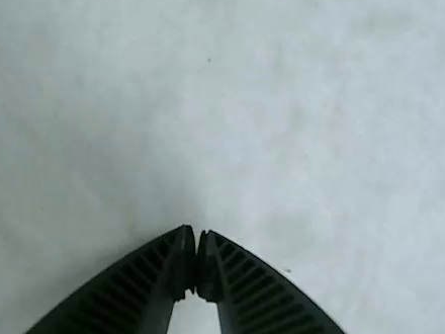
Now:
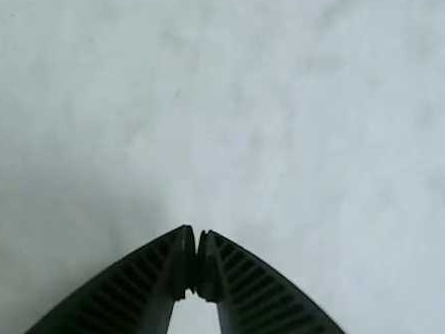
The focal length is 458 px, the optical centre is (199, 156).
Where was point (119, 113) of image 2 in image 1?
[140, 83]
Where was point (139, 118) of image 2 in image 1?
[162, 90]
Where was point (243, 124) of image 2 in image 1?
[283, 98]
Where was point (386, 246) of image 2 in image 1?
[437, 239]
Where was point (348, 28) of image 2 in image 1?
out of view
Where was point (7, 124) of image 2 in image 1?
[13, 95]
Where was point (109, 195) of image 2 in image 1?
[127, 177]
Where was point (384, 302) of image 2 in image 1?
[427, 298]
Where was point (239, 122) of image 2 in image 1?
[278, 96]
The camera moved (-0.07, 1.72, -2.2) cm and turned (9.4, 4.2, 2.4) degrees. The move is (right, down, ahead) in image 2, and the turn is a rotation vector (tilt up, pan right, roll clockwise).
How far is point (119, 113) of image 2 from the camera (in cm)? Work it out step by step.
Same point in image 1: (140, 83)
Lens distortion: small
With the camera's turn undone = (140, 83) rotated by (-9.4, -4.2, -2.4) degrees = (105, 162)
Parallax in y = 162 − 113 = 49 px
Pixels from centre = 162 − 156 = 6 px
Depth = (focal length × move down − pixels from centre × move ahead) / parallax = (458 × 1.72 − 6 × (-2.2)) / 49 = (787.76 − (-13.2)) / 49 = 800.96 / 49 = 16.3 cm
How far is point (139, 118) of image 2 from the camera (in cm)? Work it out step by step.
Same point in image 1: (162, 90)
Lens distortion: small
With the camera's turn undone = (162, 90) rotated by (-9.4, -4.2, -2.4) degrees = (127, 168)
Parallax in y = 168 − 118 = 50 px
Pixels from centre = 168 − 156 = 12 px
Depth = (focal length × move down − pixels from centre × move ahead) / parallax = (458 × 1.72 − 12 × (-2.2)) / 50 = (787.76 − (-26.4)) / 50 = 814.16 / 50 = 16.3 cm
